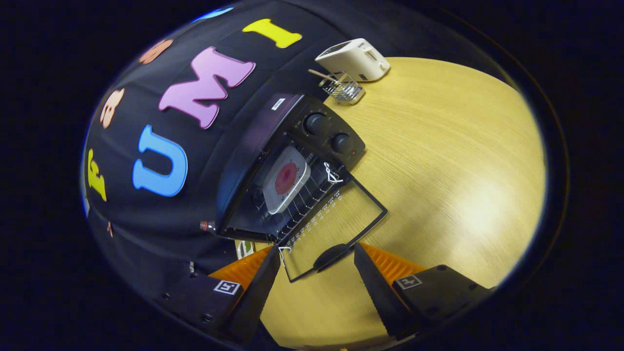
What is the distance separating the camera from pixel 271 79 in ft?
1.659

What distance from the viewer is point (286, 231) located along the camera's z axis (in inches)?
13.78

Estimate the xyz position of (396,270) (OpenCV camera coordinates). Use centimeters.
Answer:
(5.5, 7.1, 8.4)

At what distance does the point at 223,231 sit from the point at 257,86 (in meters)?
0.603

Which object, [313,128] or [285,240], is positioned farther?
[285,240]

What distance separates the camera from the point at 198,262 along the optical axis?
2.278 feet

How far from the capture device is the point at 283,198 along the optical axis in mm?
350

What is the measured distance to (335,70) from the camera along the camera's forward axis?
388 mm

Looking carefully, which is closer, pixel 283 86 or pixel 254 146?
pixel 254 146

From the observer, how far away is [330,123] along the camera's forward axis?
0.222 meters

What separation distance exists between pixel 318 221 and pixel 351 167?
5.98 inches

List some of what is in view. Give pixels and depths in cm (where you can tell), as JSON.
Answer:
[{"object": "white toaster", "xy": [353, 59]}, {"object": "wooden table", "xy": [438, 161], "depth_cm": 21.5}, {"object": "wire rack", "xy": [302, 200]}, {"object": "dark door handle", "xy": [331, 256], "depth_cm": 26.4}, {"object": "black toaster oven", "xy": [273, 146], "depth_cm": 22.3}]

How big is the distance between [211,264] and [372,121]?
122.0cm

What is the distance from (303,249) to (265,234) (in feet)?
0.335

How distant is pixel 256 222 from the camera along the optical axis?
1.221 ft

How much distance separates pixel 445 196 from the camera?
0.192 m

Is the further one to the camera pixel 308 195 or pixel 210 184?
pixel 210 184

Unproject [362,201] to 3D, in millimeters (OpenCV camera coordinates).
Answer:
(87, 43, 292)
